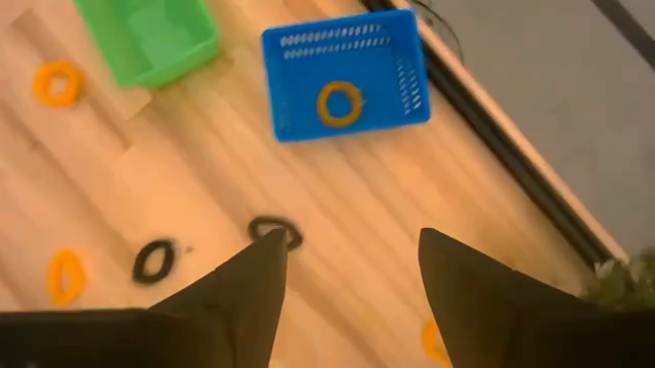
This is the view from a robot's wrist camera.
Input: Is the gripper located left or right of the black keychain near 294,239 in the camera view?
Output: Right.
Input: Hey, can you tell whether the blue basket near 297,102 is left or right of the gripper in this picture?
Output: Left.
Input: If someone slid the black keychain near 294,239 over to the blue basket near 297,102, would it travel up or down in the frame?
Output: Up.
